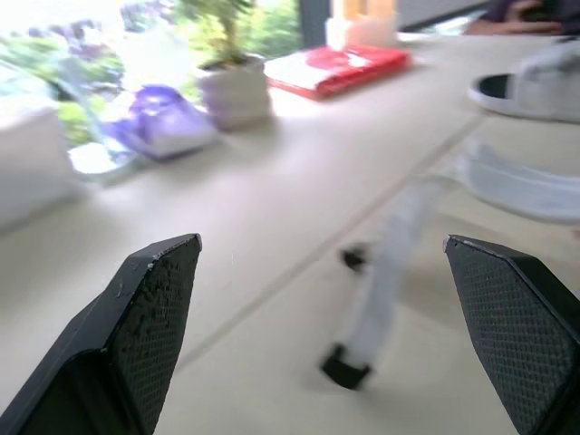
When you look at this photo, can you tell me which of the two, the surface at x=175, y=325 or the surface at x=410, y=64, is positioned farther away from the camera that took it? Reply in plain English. That's the surface at x=410, y=64.
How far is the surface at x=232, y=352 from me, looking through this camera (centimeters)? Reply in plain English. About 20.3 cm.
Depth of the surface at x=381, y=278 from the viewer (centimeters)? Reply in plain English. The surface at x=381, y=278 sits about 20.7 cm away.
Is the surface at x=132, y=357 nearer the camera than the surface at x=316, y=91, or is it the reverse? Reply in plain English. The surface at x=132, y=357 is closer to the camera.
